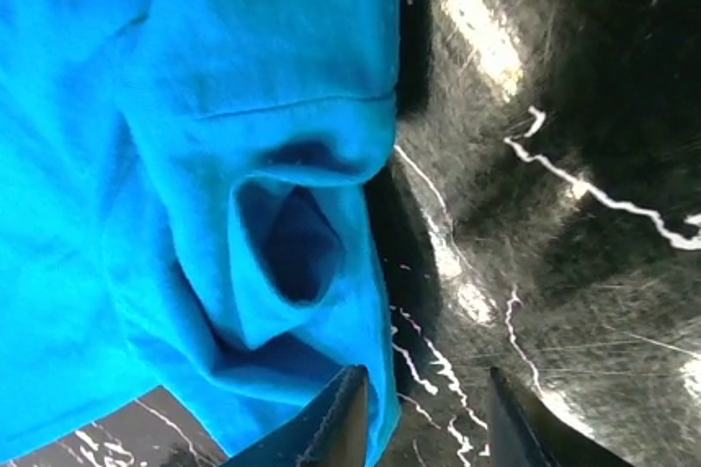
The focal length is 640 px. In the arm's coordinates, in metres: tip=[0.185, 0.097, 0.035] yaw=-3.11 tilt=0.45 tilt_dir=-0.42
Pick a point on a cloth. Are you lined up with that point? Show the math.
Cloth: at (149, 84)
Spot straight below the gripper: (465, 316)
Gap right in the picture ≈ -0.051 m
Gap up in the picture ≈ 0.066 m
Picture right, in the arm's axes = (cos(yaw), sin(yaw)) = (cos(-3.11), sin(-3.11)) = (-1.000, -0.032)
Picture up, in the arm's axes = (-sin(yaw), cos(yaw)) = (0.032, -1.000)
Move = gap right × picture right + gap up × picture up = -0.051 × (-1.000, -0.032) + 0.066 × (0.032, -1.000) = (0.053, -0.064) m
Goal = tip + move = (0.185, 0.097) + (0.053, -0.064) = (0.238, 0.033) m
Length of the move = √(0.053² + (-0.064)²) = 0.083 m
Lined up (within 0.02 m)? 0.083 ≥ 0.02, so no
